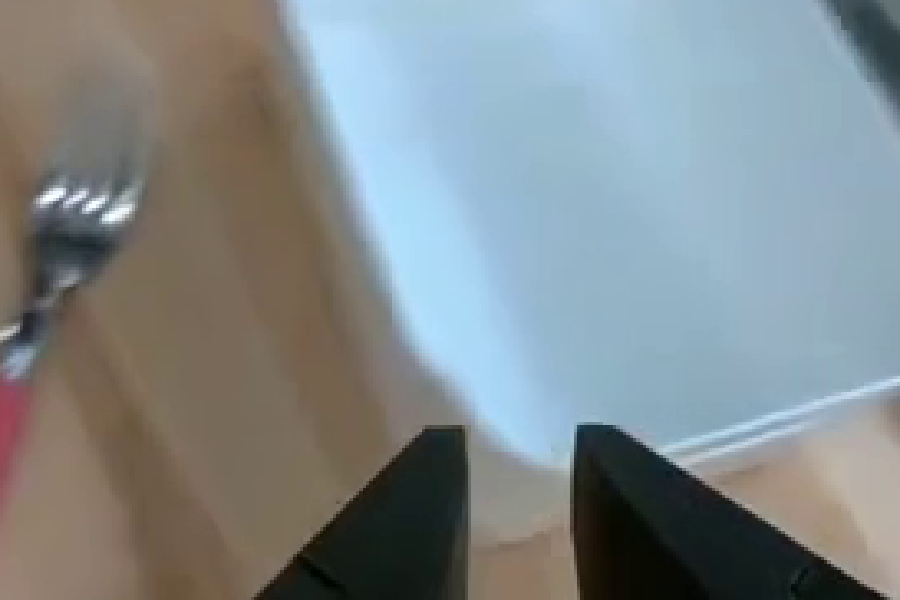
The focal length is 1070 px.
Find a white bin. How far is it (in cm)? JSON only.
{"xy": [677, 262], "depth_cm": 32.9}
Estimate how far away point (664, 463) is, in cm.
9.5
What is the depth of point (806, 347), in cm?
29.5
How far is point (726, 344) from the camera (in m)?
0.313
